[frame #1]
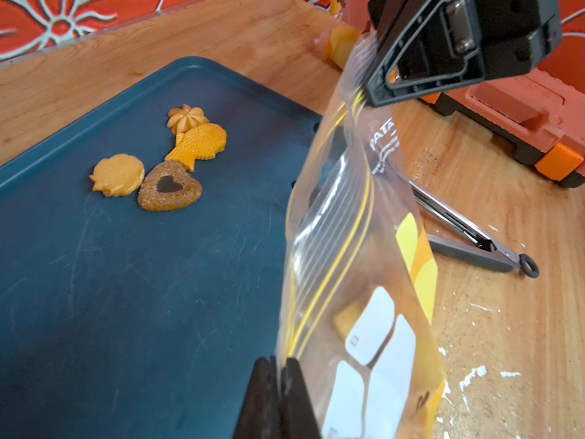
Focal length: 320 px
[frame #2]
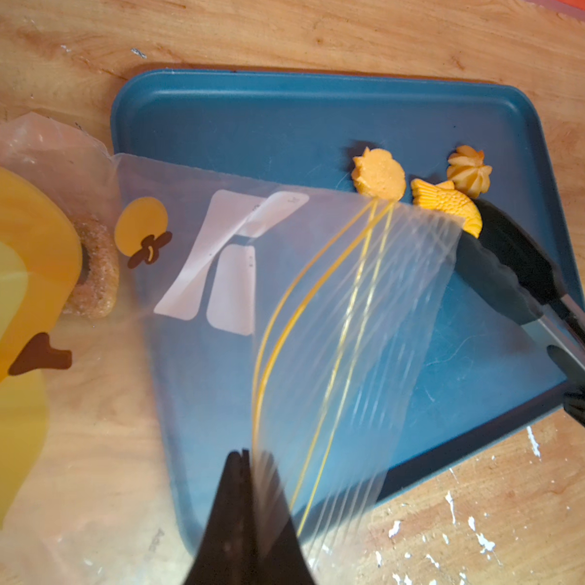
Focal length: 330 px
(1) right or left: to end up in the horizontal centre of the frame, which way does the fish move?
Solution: Left.
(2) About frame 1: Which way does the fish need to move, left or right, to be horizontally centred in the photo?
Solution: Right.
